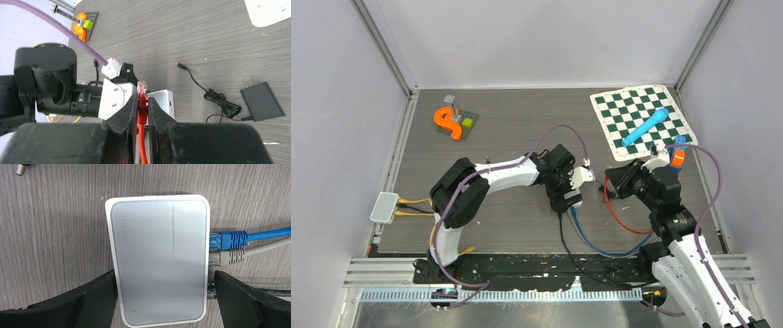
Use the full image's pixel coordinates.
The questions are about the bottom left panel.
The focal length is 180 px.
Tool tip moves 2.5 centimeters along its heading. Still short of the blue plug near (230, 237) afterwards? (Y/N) N.
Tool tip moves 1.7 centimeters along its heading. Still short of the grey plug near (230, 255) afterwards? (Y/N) N.
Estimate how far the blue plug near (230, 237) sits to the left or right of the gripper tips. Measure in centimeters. Estimate: 5.0 centimeters to the right.
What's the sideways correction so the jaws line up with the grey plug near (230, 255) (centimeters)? It comes to 5.2 centimeters to the right.
